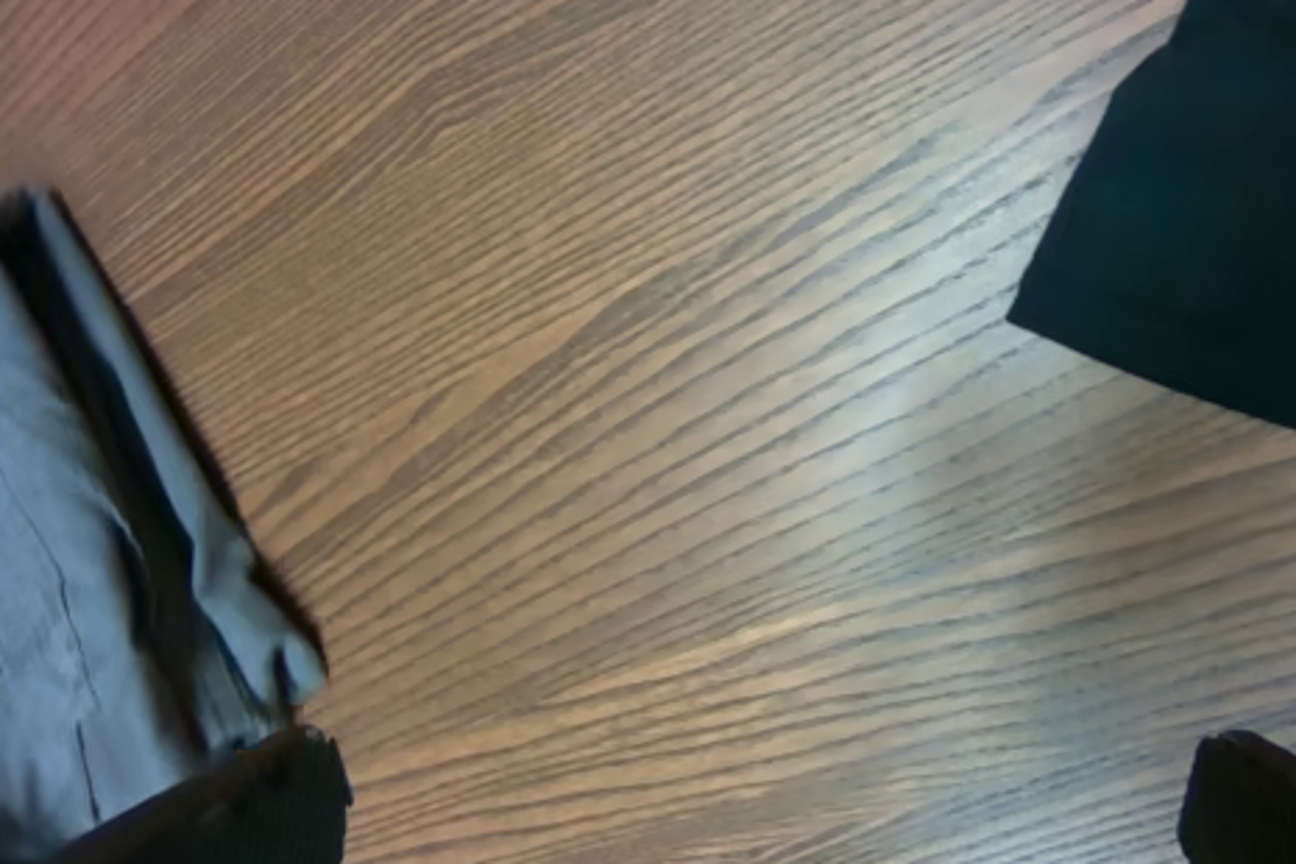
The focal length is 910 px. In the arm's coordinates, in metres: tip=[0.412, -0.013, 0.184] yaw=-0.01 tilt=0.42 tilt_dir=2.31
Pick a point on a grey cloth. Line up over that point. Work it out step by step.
Grey cloth: at (98, 656)
Going straight down, the gripper lands at: (949, 483)
Offset right in the image ≈ -0.376 m
Offset up in the image ≈ -0.102 m
Image right, in the arm's axes = (cos(yaw), sin(yaw)) = (cos(-0.01), sin(-0.01)) = (1.000, -0.010)
Image up, in the arm's axes = (-sin(yaw), cos(yaw)) = (0.010, 1.000)
Move = offset right · image right + offset up · image up = -0.376 · (1.000, -0.010) + (-0.102) · (0.010, 1.000) = (-0.377, -0.098) m
New position = tip + move = (0.412, -0.013) + (-0.377, -0.098) = (0.035, -0.111) m
Length of the move = √((-0.377)² + (-0.098)²) = 0.390 m
Lined up to begin with (within 0.02 m)? 0.390 ≥ 0.02, so no
